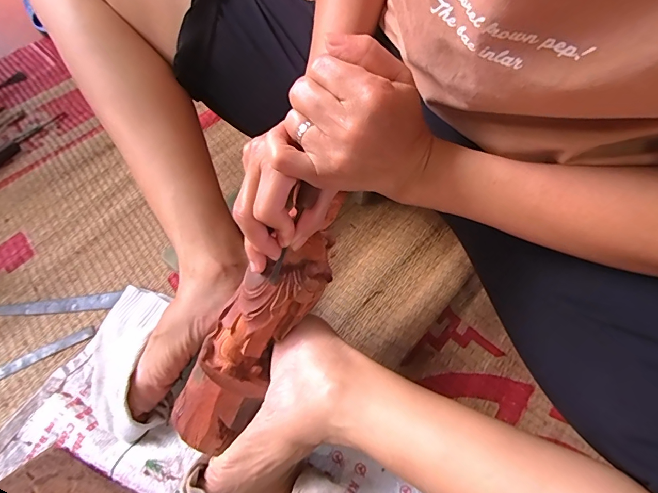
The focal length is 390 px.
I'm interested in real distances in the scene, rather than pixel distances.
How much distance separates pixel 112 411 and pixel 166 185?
0.754ft

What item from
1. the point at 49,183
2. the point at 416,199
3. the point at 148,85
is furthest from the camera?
the point at 49,183

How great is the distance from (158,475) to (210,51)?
1.355 feet

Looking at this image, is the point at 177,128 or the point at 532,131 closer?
the point at 532,131

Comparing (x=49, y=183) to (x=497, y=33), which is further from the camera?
(x=49, y=183)

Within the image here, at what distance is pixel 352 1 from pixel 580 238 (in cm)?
25.6

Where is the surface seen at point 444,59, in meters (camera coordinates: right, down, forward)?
(0.068, -0.111, 0.233)

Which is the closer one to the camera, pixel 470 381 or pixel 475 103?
pixel 475 103

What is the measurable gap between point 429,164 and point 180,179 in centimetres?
24.6

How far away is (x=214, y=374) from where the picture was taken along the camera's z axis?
13.41 inches

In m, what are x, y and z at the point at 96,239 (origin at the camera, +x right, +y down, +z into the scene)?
(-0.303, -0.009, 0.514)

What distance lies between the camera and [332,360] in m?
0.338

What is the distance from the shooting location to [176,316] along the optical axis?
382 millimetres

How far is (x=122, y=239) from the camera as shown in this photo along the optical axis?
1.692ft

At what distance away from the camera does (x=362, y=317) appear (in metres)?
0.469

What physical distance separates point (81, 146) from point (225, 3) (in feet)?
1.163

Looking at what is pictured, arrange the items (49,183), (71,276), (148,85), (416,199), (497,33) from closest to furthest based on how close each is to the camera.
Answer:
(497,33) < (416,199) < (148,85) < (71,276) < (49,183)

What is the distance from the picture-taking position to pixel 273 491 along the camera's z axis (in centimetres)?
36.1

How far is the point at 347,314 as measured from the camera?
1.525ft

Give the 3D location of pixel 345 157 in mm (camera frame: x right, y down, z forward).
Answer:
(10, -55, 243)

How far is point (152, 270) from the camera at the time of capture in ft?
1.625

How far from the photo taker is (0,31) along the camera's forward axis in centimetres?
72.5

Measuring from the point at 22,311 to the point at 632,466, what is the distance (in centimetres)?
59.6
